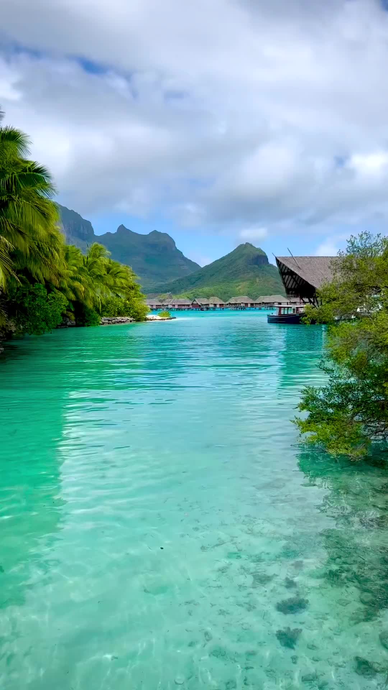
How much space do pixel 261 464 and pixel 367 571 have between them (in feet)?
8.31

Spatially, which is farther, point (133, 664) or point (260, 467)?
point (260, 467)

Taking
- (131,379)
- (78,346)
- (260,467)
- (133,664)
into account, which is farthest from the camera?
(78,346)

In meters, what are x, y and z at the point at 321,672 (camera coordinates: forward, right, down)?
(2.66, 0.67, 1.71)

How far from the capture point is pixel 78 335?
106 feet

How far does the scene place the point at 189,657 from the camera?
9.19 ft

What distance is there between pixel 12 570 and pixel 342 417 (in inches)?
153

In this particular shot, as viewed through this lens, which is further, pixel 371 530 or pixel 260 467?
pixel 260 467

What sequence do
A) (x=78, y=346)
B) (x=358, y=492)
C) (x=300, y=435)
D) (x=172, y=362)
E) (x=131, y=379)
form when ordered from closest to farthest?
(x=358, y=492), (x=300, y=435), (x=131, y=379), (x=172, y=362), (x=78, y=346)

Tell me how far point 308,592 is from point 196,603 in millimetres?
742

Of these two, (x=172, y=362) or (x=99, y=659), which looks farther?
(x=172, y=362)

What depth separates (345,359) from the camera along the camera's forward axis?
5.98 meters

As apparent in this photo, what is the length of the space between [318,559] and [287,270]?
156ft

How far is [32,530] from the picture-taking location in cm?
437

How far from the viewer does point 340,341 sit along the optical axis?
5797mm

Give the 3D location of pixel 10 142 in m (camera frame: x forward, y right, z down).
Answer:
(14.62, -5.26, -5.81)

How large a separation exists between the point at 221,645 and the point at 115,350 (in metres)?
19.6

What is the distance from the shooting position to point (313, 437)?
19.6 feet

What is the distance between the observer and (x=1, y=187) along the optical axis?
14617mm

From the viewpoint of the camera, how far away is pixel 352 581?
347 centimetres

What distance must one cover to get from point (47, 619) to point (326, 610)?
5.66ft

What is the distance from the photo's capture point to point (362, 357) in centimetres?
575

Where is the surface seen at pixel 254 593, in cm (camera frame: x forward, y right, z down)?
(337, 40, 164)
